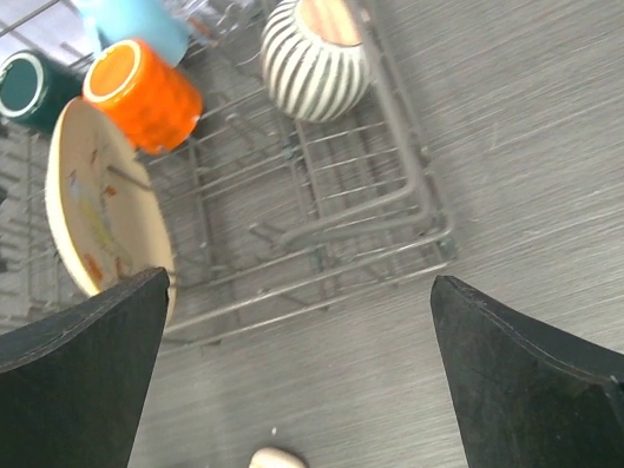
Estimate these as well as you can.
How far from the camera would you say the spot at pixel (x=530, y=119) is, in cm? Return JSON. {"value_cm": 41.2}
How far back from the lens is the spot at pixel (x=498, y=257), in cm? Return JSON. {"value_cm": 39.3}
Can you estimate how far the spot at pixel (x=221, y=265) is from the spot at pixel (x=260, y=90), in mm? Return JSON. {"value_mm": 192}
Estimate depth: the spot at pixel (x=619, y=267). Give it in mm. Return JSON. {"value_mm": 361}
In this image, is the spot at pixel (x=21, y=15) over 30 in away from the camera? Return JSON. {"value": false}
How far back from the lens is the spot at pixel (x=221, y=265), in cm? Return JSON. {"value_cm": 48.2}
